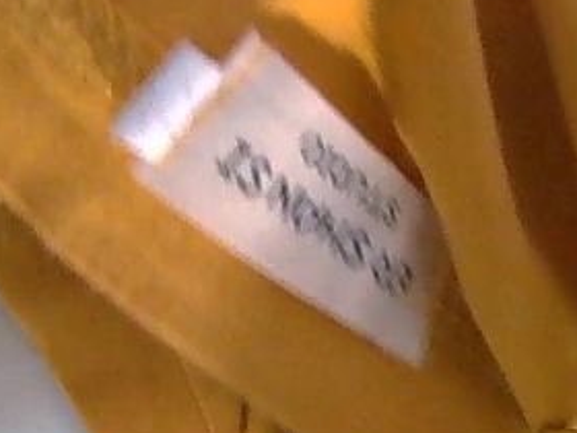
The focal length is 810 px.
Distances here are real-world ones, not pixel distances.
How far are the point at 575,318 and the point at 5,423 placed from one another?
0.236ft

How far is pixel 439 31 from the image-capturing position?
0.289ft

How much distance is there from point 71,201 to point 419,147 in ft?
0.125

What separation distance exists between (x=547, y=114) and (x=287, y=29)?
38 millimetres

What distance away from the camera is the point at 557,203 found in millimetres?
103

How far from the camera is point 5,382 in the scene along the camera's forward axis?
0.328 feet

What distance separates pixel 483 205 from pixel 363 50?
0.071 feet

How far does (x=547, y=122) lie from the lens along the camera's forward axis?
103mm

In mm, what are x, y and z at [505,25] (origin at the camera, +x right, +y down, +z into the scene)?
(27, -24, 103)

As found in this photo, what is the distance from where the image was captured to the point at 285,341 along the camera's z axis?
0.291ft

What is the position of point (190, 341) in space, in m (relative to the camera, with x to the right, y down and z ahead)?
(-0.010, 0.013, 0.085)

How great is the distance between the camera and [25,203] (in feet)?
0.255

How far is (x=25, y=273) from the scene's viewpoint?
9.8cm

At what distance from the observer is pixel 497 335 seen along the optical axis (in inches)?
3.71

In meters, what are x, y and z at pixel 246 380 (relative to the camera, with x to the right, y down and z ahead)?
(-0.005, 0.017, 0.087)

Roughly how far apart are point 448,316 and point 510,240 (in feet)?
0.039

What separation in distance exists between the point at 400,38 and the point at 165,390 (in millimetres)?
54

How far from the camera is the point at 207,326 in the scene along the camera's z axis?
3.36 inches
